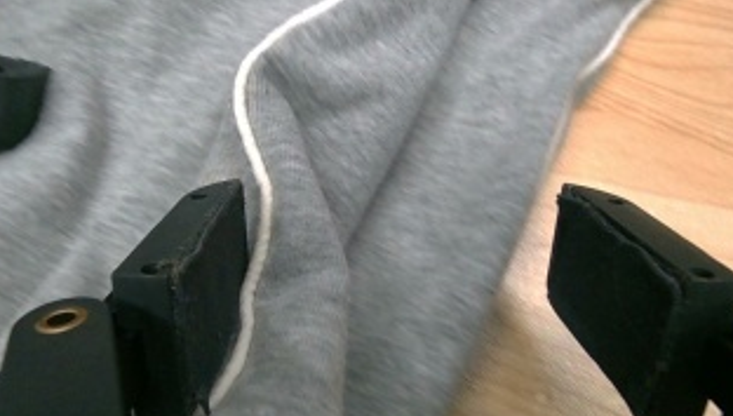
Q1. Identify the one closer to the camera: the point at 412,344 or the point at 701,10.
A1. the point at 412,344

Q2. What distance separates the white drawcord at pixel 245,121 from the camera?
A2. 10.0 centimetres

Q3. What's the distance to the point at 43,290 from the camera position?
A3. 9.6 centimetres

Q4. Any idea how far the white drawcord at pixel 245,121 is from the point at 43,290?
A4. 5.0 centimetres

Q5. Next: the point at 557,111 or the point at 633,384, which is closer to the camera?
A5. the point at 633,384

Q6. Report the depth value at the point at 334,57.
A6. 11.3 centimetres

